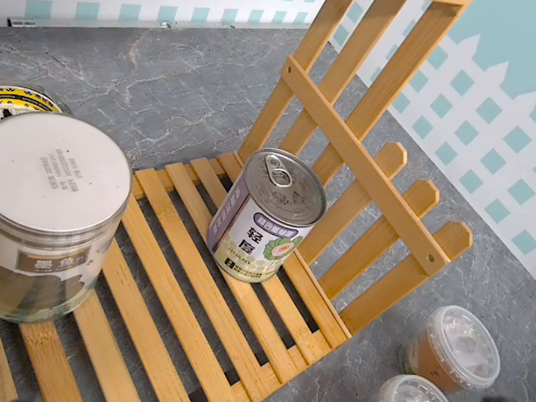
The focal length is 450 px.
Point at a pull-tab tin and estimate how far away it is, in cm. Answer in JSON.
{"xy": [265, 214], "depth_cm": 33.9}
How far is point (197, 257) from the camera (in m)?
0.383
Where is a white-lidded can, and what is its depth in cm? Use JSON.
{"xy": [49, 187], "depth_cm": 24.3}
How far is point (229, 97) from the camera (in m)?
0.583
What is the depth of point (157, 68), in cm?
55.5
